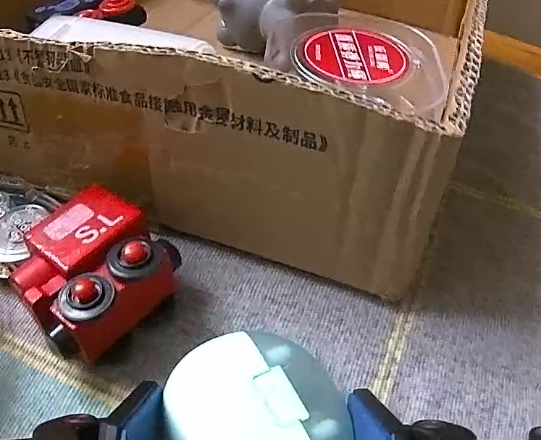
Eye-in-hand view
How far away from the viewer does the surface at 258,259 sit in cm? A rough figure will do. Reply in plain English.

The distance between the lens and the surface at 258,259 is 20 cm.

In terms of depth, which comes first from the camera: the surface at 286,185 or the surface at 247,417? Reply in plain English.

Comparing the surface at 286,185 and the surface at 247,417, the smaller distance from the camera belongs to the surface at 247,417.

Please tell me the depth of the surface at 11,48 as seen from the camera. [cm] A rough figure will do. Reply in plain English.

The camera is separated from the surface at 11,48 by 17 cm.

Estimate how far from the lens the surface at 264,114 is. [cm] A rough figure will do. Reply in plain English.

Relative to the camera, the surface at 264,114 sits at a depth of 15 cm.

